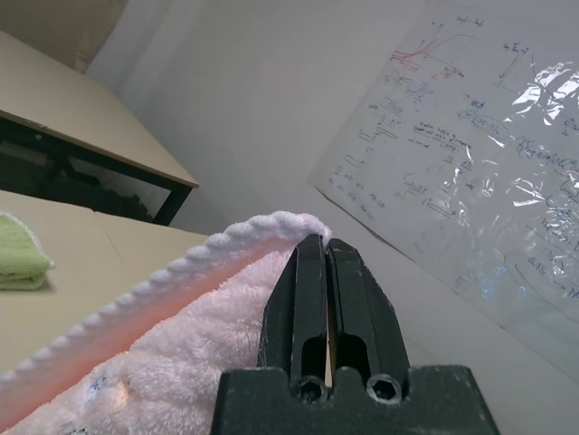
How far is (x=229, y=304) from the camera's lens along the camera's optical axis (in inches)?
5.14

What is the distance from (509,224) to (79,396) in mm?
1417

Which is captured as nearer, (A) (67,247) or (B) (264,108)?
(A) (67,247)

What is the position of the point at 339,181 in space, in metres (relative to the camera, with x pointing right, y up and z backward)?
(0.256, 0.180, -1.670)

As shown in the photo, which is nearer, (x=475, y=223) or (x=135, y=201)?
(x=475, y=223)

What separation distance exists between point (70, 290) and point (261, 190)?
4.637 feet

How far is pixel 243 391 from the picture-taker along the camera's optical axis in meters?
0.06

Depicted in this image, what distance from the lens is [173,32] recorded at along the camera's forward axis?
2595mm

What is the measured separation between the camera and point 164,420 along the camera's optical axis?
11.4 centimetres

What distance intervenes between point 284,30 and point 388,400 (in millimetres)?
2254

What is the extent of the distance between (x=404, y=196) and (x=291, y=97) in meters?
0.84

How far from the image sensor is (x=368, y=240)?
60.20 inches

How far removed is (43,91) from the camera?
1276 millimetres

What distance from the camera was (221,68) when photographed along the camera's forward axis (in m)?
2.25

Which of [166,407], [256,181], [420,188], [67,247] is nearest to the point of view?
[166,407]

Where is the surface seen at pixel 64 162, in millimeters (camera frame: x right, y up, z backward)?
(-1586, 415, -2523)

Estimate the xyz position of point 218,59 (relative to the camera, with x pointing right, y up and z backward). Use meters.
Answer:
(-0.431, 1.038, -2.274)

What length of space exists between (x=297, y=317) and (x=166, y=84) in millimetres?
2769

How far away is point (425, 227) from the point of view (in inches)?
55.33

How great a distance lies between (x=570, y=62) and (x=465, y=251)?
0.76m

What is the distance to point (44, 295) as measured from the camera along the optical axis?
0.48 meters

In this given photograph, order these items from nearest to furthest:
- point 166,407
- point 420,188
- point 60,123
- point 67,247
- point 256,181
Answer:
1. point 166,407
2. point 67,247
3. point 60,123
4. point 420,188
5. point 256,181
